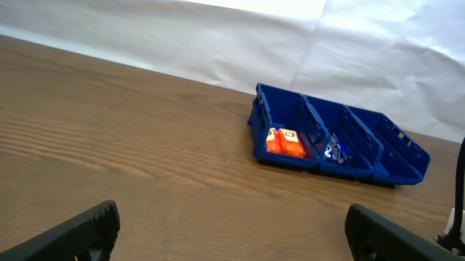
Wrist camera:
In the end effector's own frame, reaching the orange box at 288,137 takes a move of 8.7cm right, 12.2cm down and 30.4cm forward.
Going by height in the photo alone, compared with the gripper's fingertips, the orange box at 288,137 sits higher.
